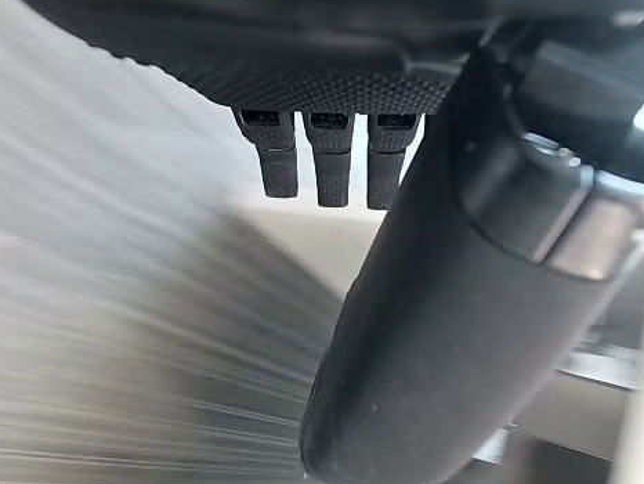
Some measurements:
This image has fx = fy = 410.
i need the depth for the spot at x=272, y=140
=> 0.126 metres.
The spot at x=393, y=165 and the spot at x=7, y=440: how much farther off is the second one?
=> Just about 0.505 metres.
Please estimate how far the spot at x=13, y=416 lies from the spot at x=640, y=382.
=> Best guess: 0.811 metres.
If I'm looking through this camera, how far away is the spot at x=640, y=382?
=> Looks like 0.410 metres.
